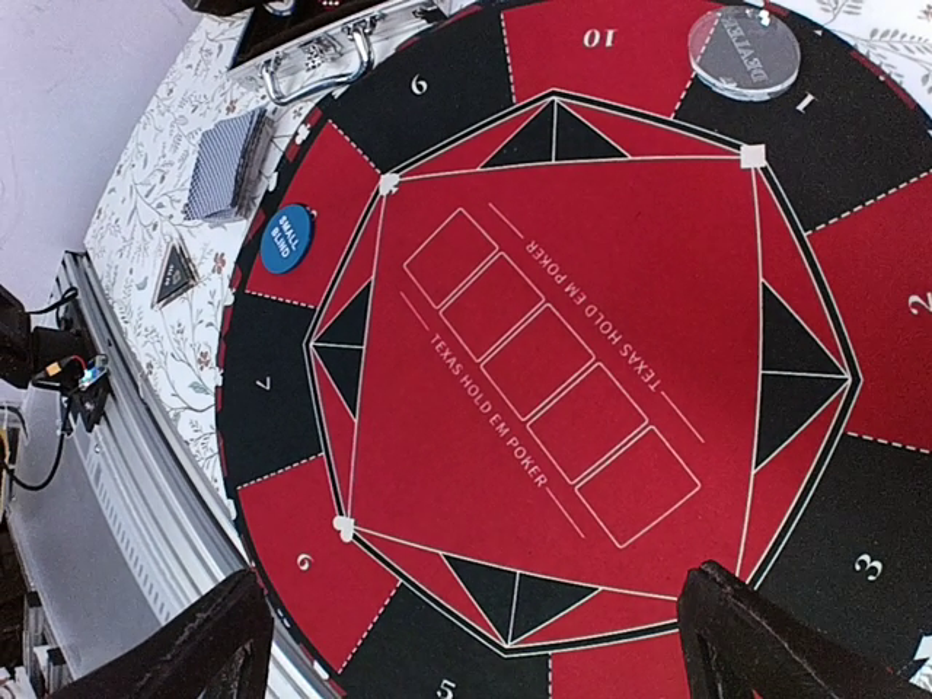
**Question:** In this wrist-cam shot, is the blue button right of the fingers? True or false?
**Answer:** False

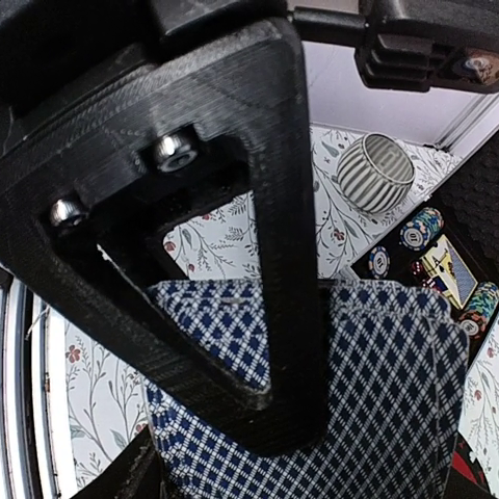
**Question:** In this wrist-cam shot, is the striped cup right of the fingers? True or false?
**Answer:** True

